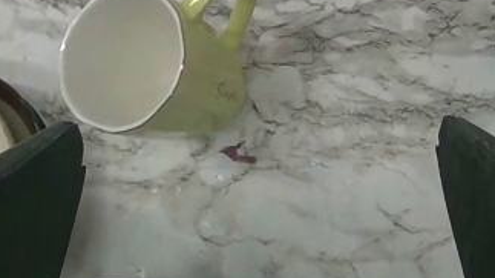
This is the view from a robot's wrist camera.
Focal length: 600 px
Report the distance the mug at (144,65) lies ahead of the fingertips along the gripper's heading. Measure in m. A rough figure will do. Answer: 0.15 meters
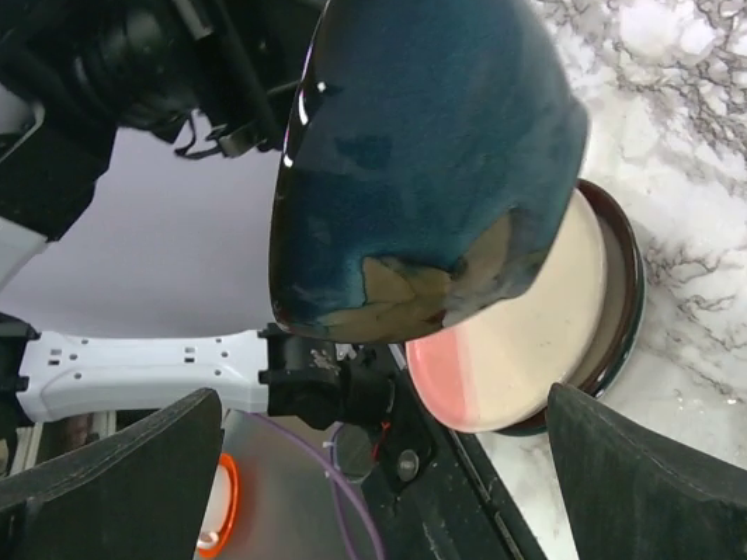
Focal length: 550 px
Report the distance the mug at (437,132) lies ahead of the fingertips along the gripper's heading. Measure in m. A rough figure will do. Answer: 0.03 meters
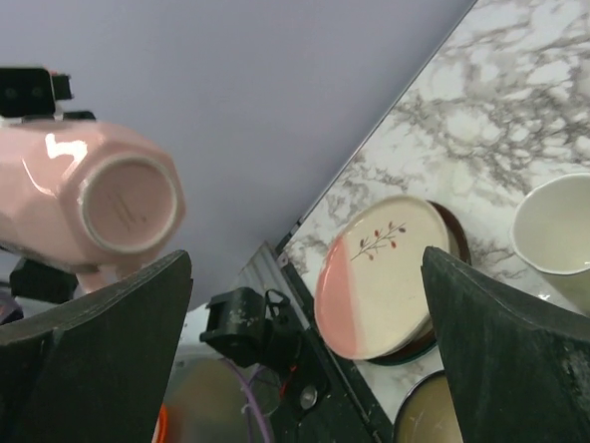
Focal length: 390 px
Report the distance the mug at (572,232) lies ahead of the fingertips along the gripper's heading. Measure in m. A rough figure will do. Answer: 0.10 meters
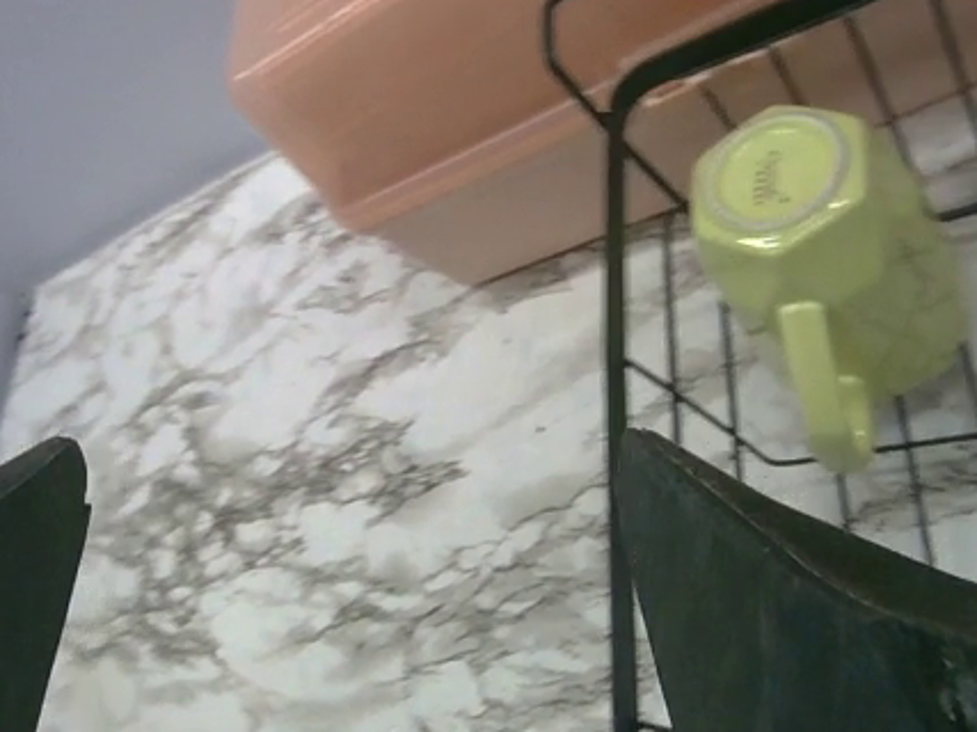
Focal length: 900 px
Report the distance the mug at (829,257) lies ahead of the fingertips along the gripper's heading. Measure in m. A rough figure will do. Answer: 0.13 meters
